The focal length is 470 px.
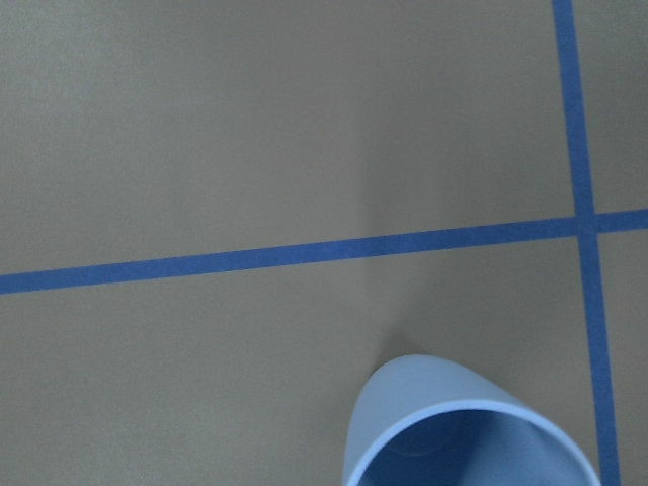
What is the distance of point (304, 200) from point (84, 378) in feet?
0.486

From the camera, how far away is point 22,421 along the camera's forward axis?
24.9 centimetres

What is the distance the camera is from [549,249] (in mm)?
239

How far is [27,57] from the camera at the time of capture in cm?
24.3

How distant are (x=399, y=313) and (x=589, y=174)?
0.119 metres

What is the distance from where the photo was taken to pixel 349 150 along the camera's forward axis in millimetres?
241

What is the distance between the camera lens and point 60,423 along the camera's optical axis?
24.8 cm

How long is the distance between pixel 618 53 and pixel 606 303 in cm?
12.7

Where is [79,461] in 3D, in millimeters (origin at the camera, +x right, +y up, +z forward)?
(-130, -114, 248)

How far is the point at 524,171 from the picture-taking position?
0.783 feet

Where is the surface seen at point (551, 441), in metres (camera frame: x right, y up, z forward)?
(0.073, -0.063, 0.152)

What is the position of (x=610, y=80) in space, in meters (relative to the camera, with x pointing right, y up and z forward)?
(0.144, 0.083, 0.236)

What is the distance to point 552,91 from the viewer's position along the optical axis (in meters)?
0.237

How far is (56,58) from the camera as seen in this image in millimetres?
243

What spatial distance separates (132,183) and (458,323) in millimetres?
183

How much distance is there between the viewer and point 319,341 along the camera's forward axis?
24.4cm

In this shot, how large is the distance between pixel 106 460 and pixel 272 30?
240 mm

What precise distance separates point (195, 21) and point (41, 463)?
24.6cm
